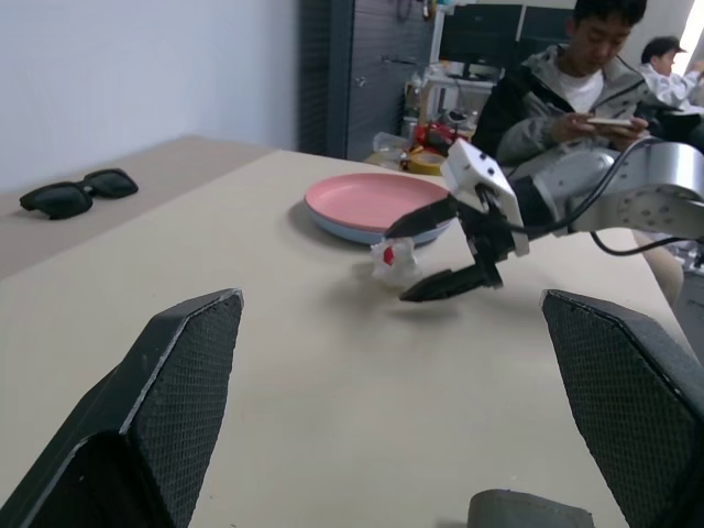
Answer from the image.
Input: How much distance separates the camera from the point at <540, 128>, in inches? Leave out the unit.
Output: 45.7
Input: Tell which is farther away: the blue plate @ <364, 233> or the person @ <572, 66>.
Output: person
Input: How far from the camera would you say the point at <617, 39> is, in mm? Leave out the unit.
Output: 1014
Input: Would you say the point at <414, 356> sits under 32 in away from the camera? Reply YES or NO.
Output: YES
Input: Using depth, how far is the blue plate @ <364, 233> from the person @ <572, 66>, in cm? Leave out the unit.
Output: 100.9
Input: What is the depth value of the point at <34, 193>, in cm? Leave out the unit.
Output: 50.1
